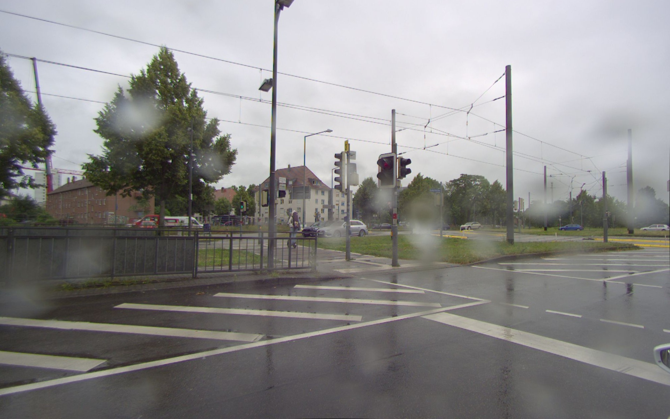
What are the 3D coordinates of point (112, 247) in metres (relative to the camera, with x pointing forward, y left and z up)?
(6.40, 4.20, -0.64)

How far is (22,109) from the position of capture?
2276cm

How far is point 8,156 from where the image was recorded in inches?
930

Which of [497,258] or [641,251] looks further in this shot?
[641,251]

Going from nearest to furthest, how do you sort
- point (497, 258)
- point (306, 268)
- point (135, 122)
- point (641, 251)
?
point (306, 268)
point (497, 258)
point (641, 251)
point (135, 122)

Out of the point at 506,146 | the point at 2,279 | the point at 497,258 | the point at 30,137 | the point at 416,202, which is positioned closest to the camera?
the point at 2,279

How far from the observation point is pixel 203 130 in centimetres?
2939

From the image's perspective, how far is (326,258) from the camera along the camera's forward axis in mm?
11627

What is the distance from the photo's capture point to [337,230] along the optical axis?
26.1 metres

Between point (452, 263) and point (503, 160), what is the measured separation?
8.83 metres

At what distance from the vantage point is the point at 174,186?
3141 centimetres

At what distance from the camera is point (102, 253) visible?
6.31 meters

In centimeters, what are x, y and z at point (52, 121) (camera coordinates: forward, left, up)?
(2528, 2099, 639)

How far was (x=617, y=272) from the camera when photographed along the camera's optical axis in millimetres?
8575

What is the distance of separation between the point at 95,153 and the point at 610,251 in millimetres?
32073

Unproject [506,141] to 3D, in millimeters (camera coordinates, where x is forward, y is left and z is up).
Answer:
(16828, -8287, 3338)

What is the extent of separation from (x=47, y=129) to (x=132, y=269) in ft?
86.3

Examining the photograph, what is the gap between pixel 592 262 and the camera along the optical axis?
10.6m

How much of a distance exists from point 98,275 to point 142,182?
952 inches

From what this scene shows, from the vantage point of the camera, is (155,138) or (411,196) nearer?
(155,138)

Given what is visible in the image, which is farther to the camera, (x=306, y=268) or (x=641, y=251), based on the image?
(x=641, y=251)

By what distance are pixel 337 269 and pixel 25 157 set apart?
2548 centimetres

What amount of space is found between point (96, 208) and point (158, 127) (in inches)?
2612
